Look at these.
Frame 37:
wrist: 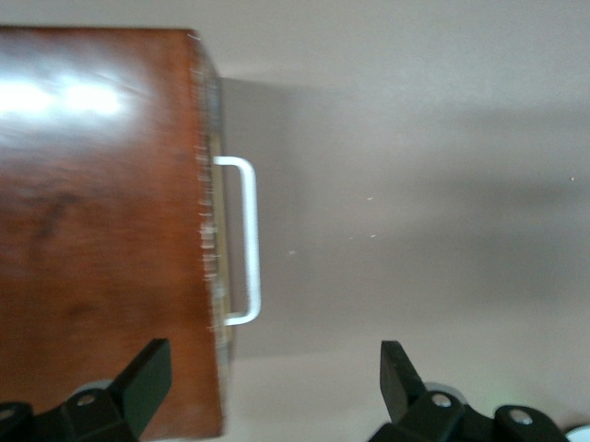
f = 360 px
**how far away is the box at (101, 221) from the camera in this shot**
About 26.8 cm.

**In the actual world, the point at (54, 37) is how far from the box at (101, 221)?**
About 12.8 cm.

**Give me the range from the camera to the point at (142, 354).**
About 13.9 cm.

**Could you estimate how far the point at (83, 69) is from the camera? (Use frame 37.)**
About 24.4 cm.

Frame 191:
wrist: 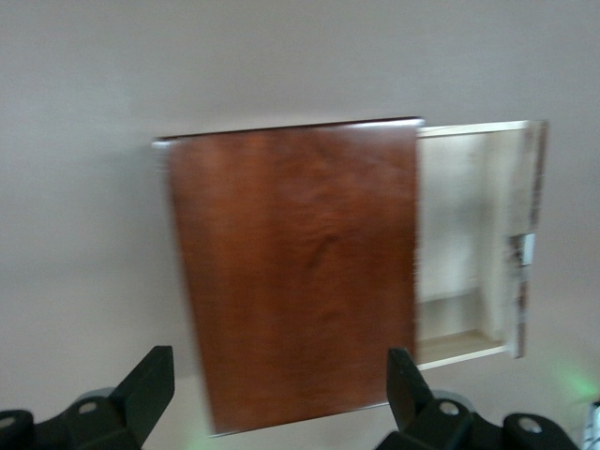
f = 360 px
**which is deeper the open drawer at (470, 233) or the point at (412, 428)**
The open drawer at (470, 233).

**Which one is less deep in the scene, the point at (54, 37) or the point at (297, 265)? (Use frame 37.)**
The point at (54, 37).

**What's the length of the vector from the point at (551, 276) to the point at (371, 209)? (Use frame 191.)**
About 53.8 cm.

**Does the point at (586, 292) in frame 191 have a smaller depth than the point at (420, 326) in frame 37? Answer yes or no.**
No.

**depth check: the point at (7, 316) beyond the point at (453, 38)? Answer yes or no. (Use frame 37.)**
No.

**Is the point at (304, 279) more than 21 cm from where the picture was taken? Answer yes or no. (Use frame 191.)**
Yes.

